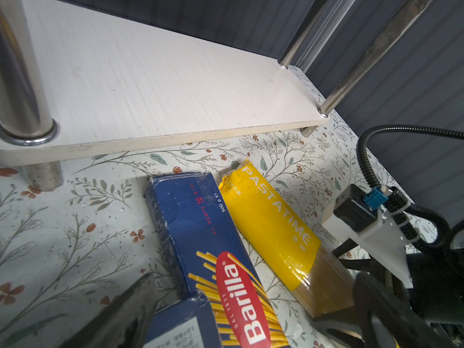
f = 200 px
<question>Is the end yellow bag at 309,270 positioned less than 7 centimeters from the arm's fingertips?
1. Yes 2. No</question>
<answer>2</answer>
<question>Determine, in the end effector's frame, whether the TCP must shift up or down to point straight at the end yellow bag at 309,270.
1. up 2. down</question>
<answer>2</answer>
